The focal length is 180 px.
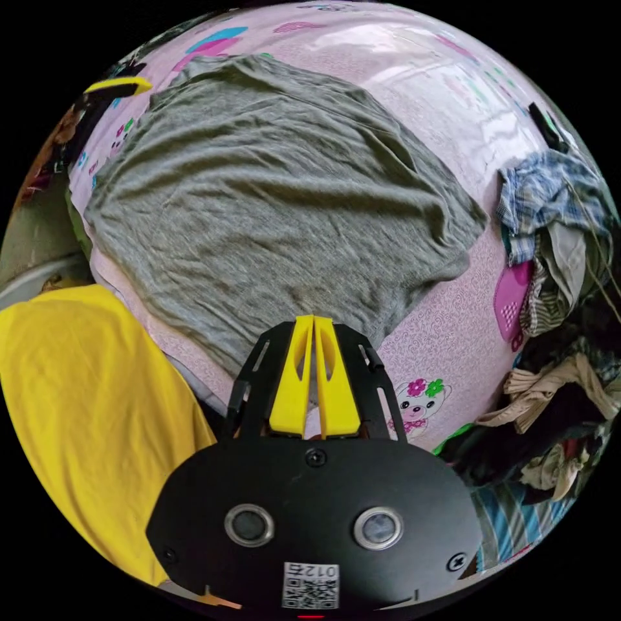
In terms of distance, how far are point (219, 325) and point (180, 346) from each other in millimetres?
85

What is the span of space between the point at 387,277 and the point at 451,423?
1.090 ft

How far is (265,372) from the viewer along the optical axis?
0.077 meters

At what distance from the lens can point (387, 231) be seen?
0.153 metres

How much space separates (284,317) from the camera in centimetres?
18.6

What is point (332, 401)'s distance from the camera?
0.067 m

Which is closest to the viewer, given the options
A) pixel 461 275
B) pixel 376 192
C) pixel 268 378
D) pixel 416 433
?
pixel 268 378

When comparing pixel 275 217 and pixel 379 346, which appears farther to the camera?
pixel 379 346

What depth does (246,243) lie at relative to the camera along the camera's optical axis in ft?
0.514

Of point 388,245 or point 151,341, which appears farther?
point 151,341

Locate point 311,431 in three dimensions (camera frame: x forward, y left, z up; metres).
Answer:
(0.251, -0.003, -0.178)

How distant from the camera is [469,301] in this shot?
175 millimetres

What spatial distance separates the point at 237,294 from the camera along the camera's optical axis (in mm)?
177

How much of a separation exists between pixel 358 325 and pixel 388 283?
0.052 meters

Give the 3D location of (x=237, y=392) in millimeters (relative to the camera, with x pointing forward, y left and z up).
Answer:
(68, 30, -32)

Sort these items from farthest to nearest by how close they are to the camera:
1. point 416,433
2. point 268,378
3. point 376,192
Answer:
1. point 416,433
2. point 376,192
3. point 268,378

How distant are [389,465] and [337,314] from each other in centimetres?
14.9

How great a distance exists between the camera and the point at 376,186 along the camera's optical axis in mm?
137

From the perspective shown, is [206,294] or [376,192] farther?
[206,294]

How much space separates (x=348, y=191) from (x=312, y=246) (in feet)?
0.200

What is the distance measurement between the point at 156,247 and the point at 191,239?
58 millimetres

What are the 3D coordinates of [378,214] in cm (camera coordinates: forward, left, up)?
(14.7, -6.4, 9.5)

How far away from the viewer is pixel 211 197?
13.8 cm
